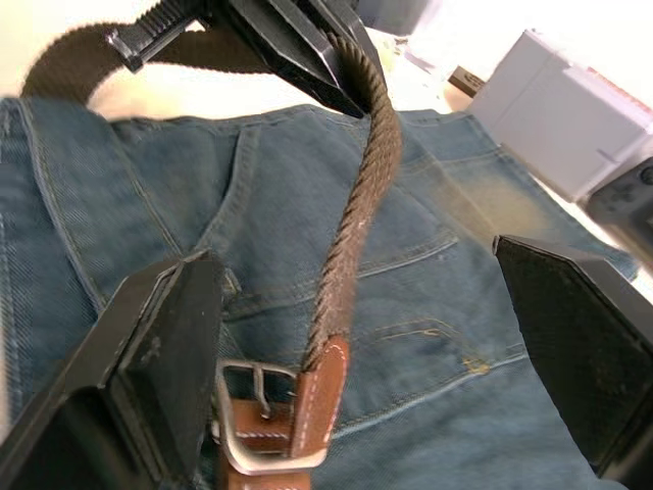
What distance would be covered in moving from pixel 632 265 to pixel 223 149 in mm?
387

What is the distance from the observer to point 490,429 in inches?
7.14

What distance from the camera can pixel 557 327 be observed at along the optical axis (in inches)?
2.98

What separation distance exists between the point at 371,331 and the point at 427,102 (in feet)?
1.266

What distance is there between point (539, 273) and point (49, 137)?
0.218m

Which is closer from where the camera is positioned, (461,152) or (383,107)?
(383,107)

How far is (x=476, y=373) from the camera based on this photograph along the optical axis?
0.203 m

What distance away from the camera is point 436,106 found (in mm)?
494

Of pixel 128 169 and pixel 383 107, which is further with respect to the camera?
pixel 128 169

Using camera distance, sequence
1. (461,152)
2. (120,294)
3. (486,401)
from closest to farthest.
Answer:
(120,294) < (486,401) < (461,152)

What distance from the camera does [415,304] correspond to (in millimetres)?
222

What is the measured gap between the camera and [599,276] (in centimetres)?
7.0

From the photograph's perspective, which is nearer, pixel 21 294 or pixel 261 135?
pixel 21 294

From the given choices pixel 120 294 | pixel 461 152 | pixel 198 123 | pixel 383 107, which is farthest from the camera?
pixel 461 152

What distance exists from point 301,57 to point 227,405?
0.113m

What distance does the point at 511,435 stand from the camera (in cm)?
18.3

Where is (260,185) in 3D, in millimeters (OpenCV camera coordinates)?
(-40, -33, 239)

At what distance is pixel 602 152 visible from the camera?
440 millimetres

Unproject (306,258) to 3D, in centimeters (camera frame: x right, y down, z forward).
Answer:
(-1.1, 0.9, 21.4)

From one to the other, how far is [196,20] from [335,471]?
175 millimetres

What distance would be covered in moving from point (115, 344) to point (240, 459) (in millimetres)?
67

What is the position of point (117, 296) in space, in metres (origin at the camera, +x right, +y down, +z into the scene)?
(-0.036, 0.010, 0.069)

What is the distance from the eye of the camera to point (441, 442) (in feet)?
0.553
